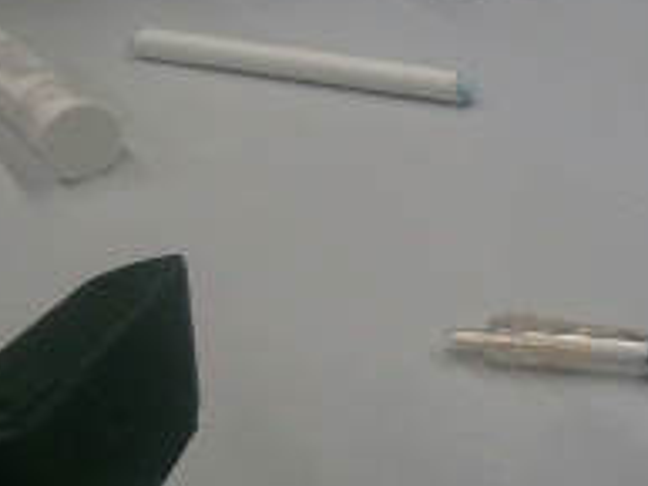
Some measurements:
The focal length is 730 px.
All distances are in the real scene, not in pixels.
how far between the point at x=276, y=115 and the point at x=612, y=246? 0.136 meters
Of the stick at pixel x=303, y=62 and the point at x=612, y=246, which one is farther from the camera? the stick at pixel x=303, y=62
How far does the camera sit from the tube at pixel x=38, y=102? 0.249 meters
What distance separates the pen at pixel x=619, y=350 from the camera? 0.189 meters
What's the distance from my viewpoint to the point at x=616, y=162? 0.269 meters
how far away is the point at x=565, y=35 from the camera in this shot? 0.352 meters
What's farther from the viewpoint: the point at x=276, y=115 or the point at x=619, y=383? the point at x=276, y=115
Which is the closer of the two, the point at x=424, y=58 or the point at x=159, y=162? the point at x=159, y=162
